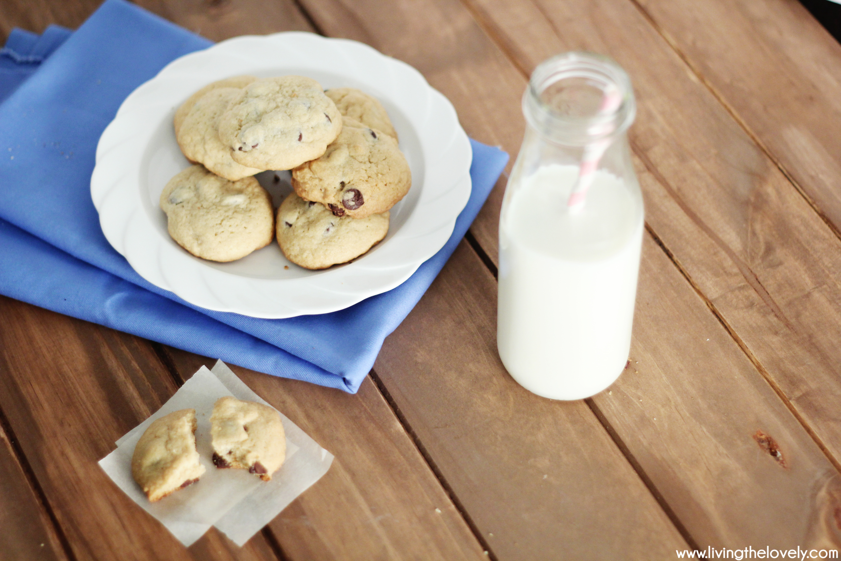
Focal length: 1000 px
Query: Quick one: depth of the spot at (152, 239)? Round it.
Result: 48 cm.
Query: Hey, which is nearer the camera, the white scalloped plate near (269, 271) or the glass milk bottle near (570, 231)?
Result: The glass milk bottle.
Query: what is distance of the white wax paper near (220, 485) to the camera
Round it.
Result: 44 cm.
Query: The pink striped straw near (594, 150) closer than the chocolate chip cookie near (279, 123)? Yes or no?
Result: Yes.
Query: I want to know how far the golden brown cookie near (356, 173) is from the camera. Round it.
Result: 46 cm.
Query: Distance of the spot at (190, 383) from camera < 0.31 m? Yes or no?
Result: No.
